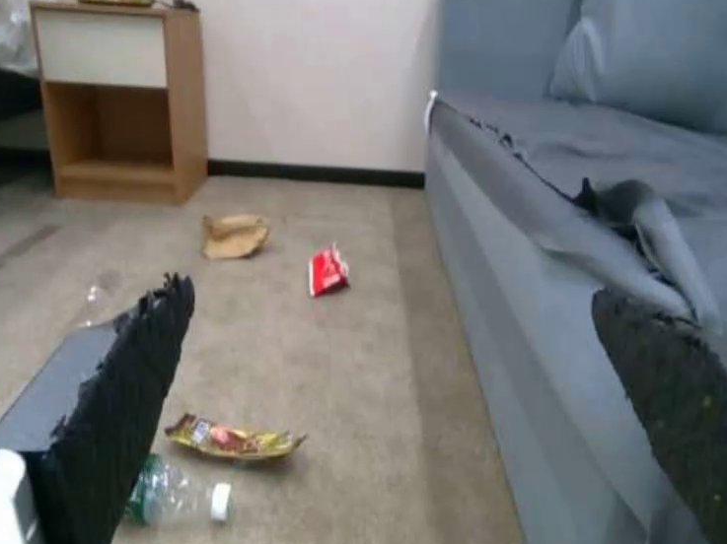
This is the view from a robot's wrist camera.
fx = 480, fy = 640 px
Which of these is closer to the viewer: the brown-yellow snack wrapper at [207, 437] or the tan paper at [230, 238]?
The brown-yellow snack wrapper.
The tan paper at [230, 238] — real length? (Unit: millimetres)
166 mm.
